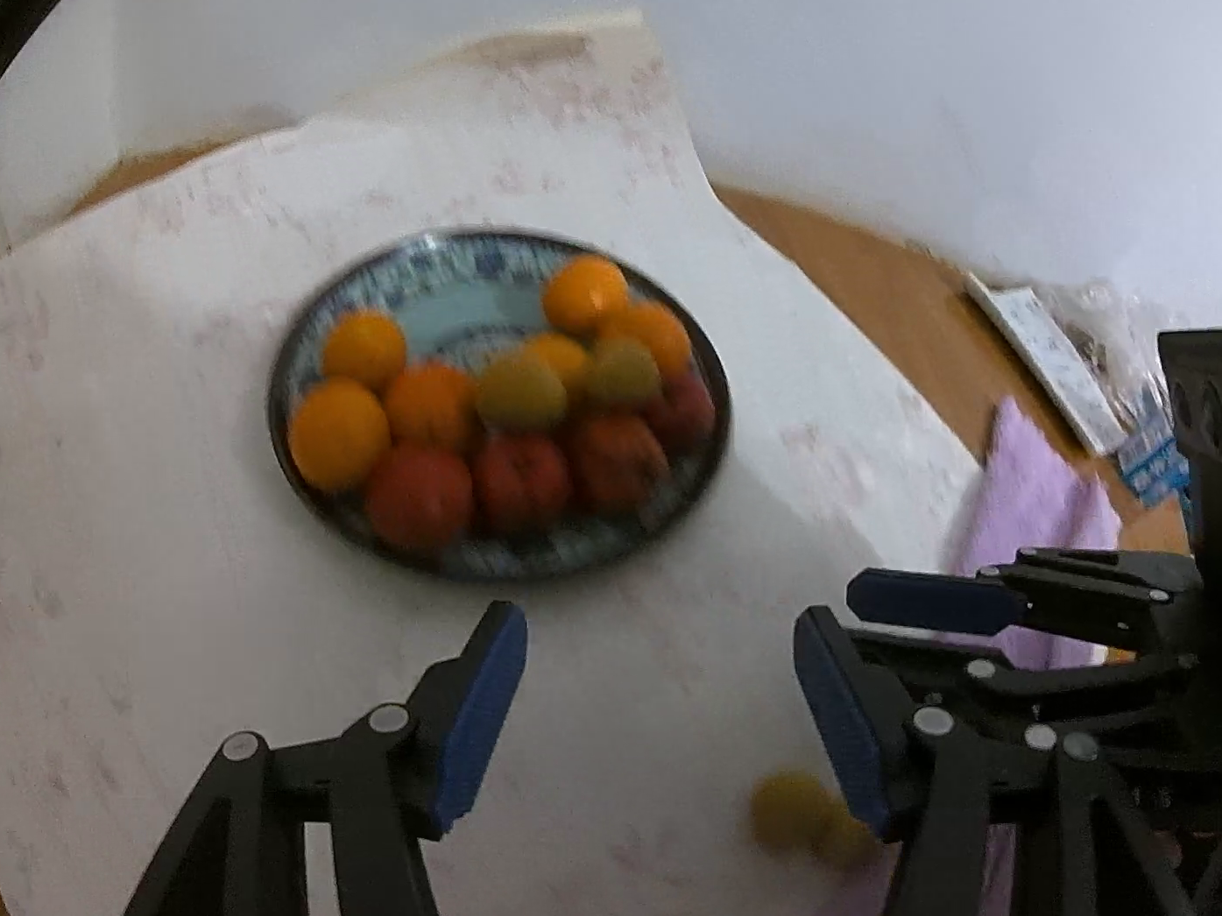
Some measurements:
If the orange at 340,435 were pushed to the left in the image, would it end up nearer the photo's centre?
no
If the camera pans left, does the orange at 340,435 leave the frame later or earlier than whatever is at the centre right now?
later
